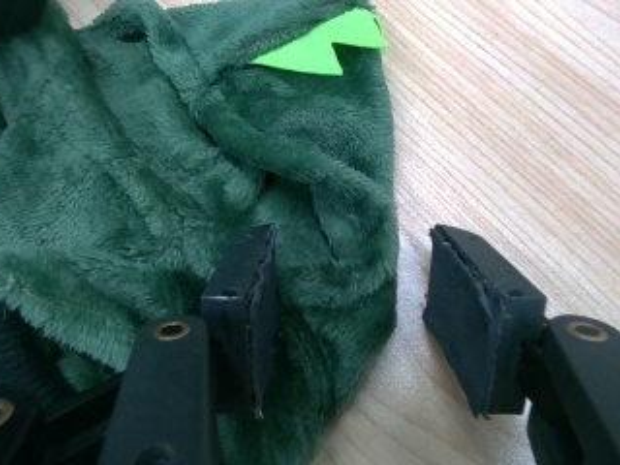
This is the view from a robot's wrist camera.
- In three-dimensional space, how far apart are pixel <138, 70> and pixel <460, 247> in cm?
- 11.5cm.
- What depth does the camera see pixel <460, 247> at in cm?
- 8.3cm.
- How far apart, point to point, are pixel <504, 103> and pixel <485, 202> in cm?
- 3.5cm.
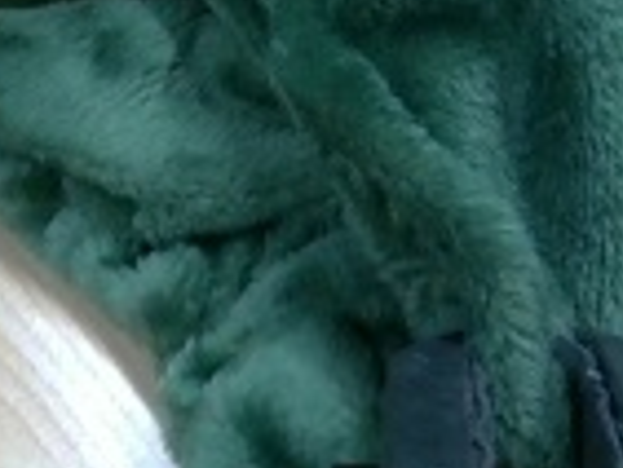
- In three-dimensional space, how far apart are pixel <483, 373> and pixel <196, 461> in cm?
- 4.0cm.
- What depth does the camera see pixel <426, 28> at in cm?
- 12.1cm.
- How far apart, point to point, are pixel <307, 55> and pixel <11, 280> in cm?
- 8.3cm.
